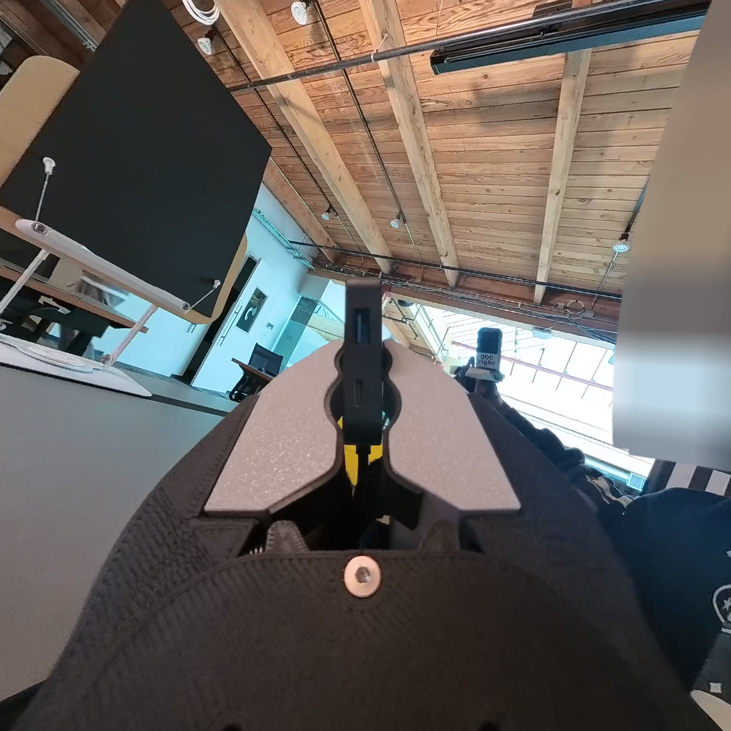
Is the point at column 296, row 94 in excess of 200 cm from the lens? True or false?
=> true
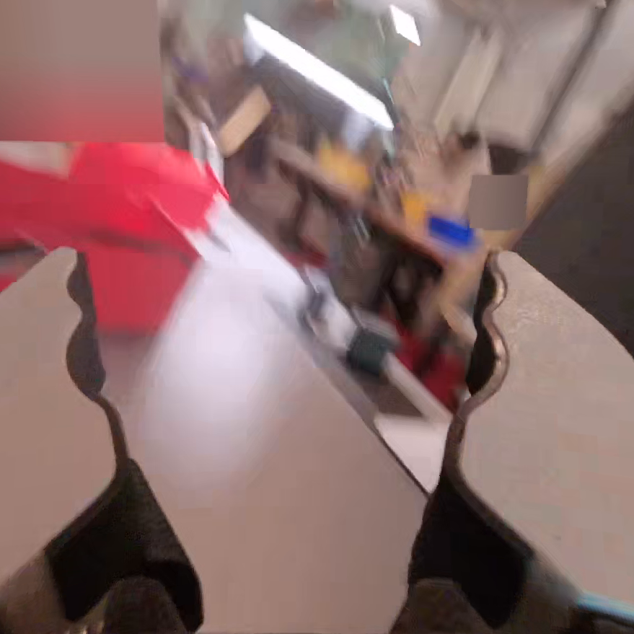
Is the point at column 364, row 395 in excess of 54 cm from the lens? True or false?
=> true
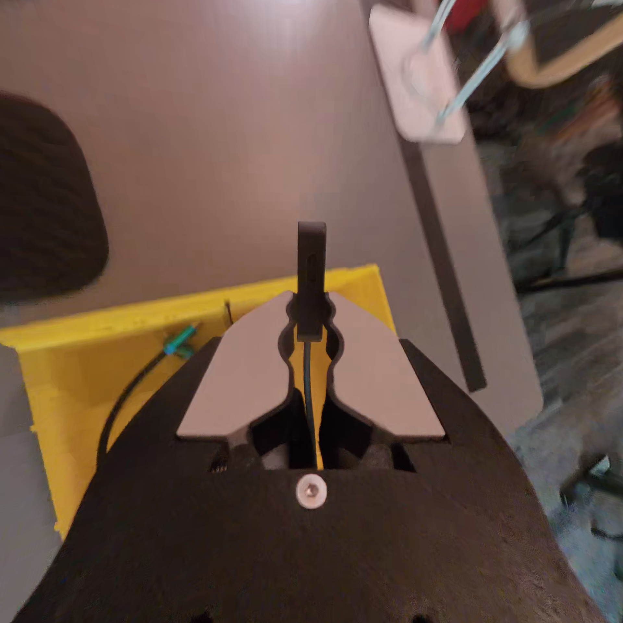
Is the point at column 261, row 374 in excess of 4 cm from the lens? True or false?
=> true
